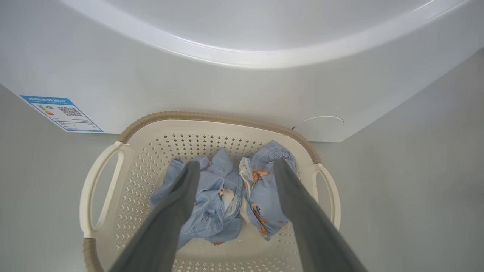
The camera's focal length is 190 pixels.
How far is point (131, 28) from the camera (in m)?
0.164
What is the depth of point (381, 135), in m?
0.489
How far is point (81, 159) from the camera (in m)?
0.330
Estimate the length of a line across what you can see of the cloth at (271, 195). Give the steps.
Actual span ≈ 13.6 cm
Edges: (263, 146), (277, 231)
Span in the image = √((277 − 263)² + (231 − 146)²) = 86 px
